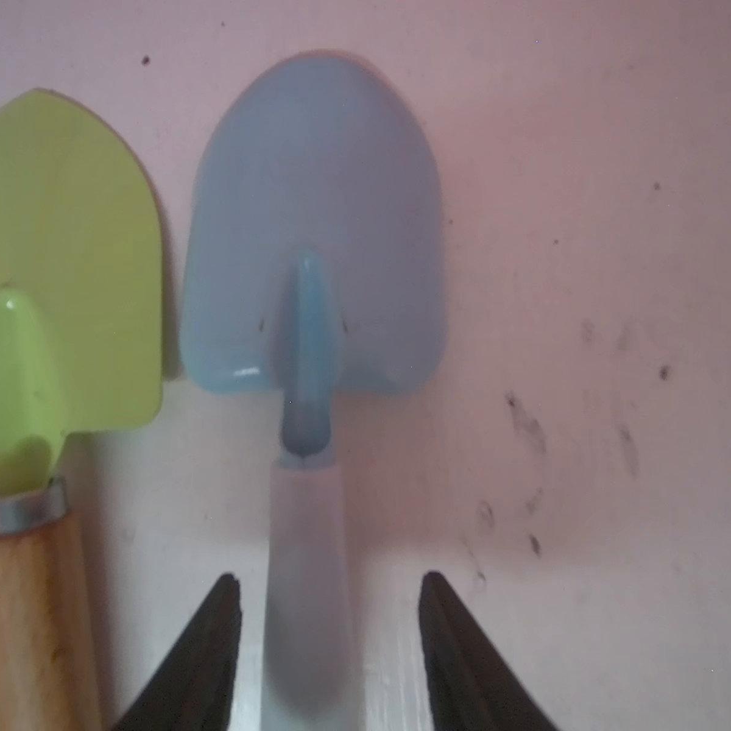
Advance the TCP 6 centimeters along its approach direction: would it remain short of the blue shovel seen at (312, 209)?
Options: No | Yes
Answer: No
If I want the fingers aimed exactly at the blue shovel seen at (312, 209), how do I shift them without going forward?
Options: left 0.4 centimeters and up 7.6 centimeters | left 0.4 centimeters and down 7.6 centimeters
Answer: left 0.4 centimeters and up 7.6 centimeters
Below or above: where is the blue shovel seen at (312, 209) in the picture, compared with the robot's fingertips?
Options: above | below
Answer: above
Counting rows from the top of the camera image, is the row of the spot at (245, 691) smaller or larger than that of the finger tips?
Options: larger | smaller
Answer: larger
